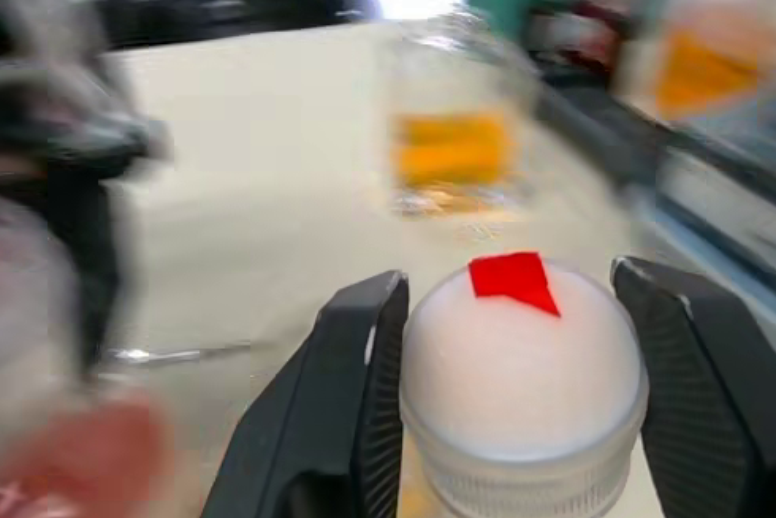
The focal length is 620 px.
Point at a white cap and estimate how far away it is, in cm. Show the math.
Location: (521, 371)
Endpoints: (403, 392), (648, 392)
Apparent size = 648 − 403 = 245 px
Actual size ≈ 3.3 cm
Depth = focal length × actual size ÷ apparent size = 620 × 3.3 ÷ 245 = 8.4 cm
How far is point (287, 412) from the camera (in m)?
0.06
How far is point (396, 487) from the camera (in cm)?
8.2
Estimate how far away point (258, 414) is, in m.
0.06
